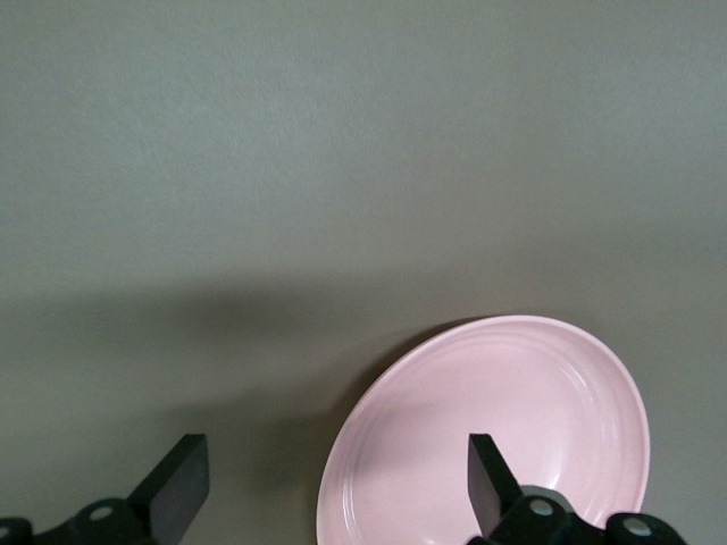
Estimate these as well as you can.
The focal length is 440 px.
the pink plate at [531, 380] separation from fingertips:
136 mm.
